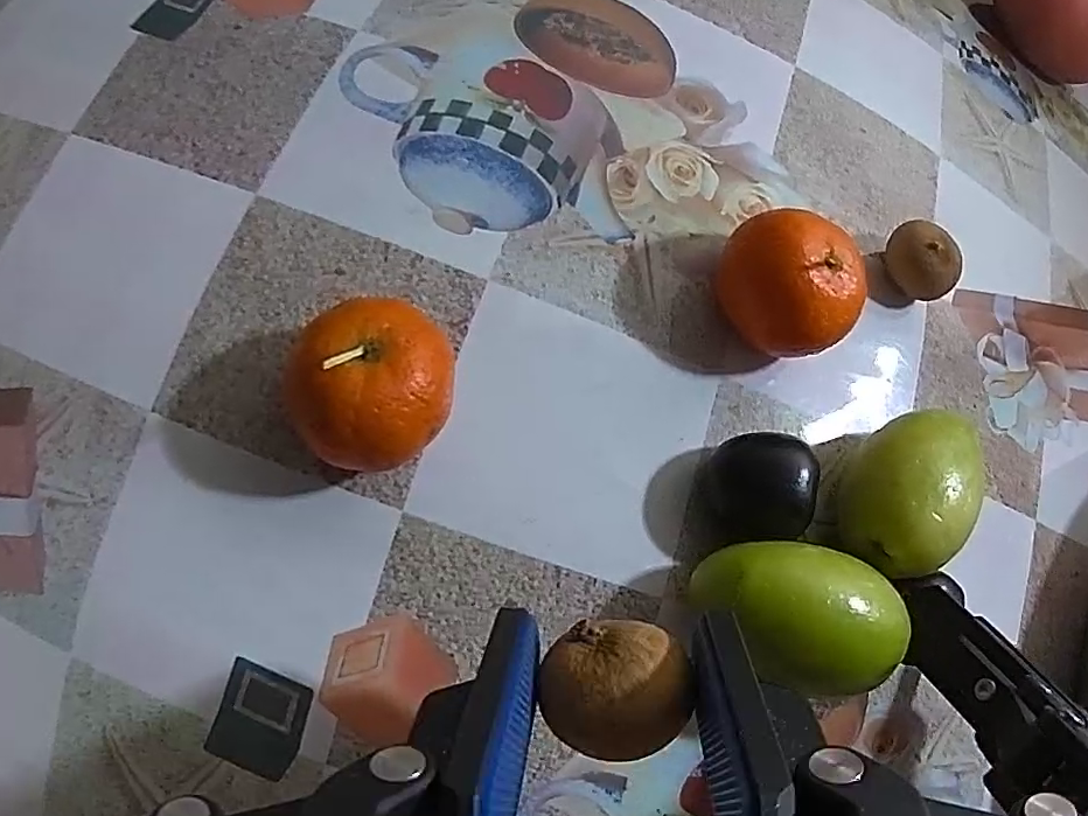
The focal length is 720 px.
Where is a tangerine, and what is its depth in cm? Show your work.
Location: (370, 369)
Edges: (307, 444), (432, 320)
Size in the image = √((432 − 307)² + (444 − 320)²) = 176 px
Physical size ≈ 3.6 cm
Distance from the camera = focal length × physical size / size in the image = 720 × 3.6 / 176 = 14.7 cm
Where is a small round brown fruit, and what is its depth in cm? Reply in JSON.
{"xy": [616, 690], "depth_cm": 10.7}
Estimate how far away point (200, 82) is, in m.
0.160
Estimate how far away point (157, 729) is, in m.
0.130
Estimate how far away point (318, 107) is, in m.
0.170
